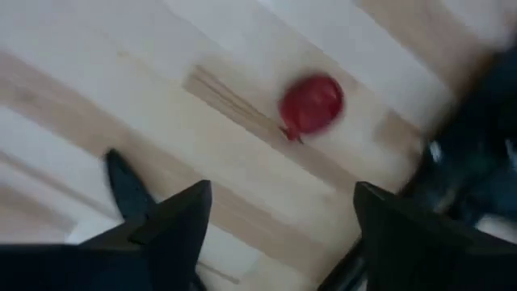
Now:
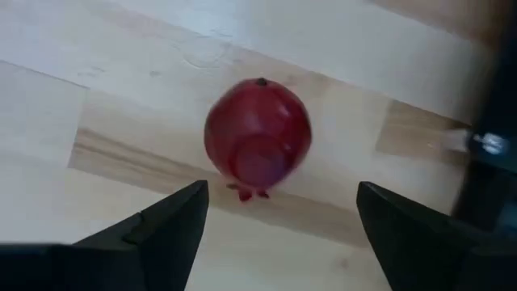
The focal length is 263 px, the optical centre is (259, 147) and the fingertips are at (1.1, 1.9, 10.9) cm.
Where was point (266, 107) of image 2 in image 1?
[326, 90]
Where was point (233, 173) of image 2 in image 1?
[294, 120]
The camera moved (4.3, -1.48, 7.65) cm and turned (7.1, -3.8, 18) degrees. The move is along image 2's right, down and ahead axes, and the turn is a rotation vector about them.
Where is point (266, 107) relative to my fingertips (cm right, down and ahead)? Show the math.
Match in image 1: (326, 90)
Lens distortion: small
With the camera's turn undone = (326, 90) rotated by (-7.1, 3.8, -18) degrees = (327, 102)
Parallax in x = 327 - 266 = 61 px
Pixels from centre = 327 - 259 = 68 px
Depth = (focal length × move right - pixels from centre × move ahead) / parallax = (263 × 4.3 - 68 × 7.65) / 61 = (1130.9 - 520.2) / 61 = 610.7 / 61 = 10.0 cm
Right of the camera = (x - centre x) × depth / focal length = (266 - 259) × 10.0 / 263 = 0.3 cm
Down from the camera = (y - centre y) × depth / focal length = (107 - 147) × 10.0 / 263 = -1.5 cm
Offset = (right, down, depth) - fingertips = (0.3, -1.5, 10.0) - (1.1, 1.9, 10.9) = (-0.8, -3.4, -0.9) cm
Between the fingers? no
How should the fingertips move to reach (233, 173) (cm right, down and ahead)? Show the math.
Match in image 1: (294, 120)
Lens distortion: small
With the camera's turn undone = (294, 120) rotated by (-7.1, 3.8, -18) degrees = (306, 140)
Parallax in x = 306 - 233 = 73 px
Pixels from centre = 306 - 259 = 47 px
Depth = (focal length × move right - pixels from centre × move ahead) / parallax = (263 × 4.3 - 47 × 7.65) / 73 = (1130.9 - 359.55) / 73 = 771.35 / 73 = 10.6 cm
Right of the camera = (x - centre x) × depth / focal length = (233 - 259) × 10.6 / 263 = -1.0 cm
Down from the camera = (y - centre y) × depth / focal length = (173 - 147) × 10.6 / 263 = 1.0 cm
Offset = (right, down, depth) - fingertips = (-1.0, 1.0, 10.6) - (1.1, 1.9, 10.9) = (-2.1, -0.9, -0.3) cm
Between the fingers? maybe
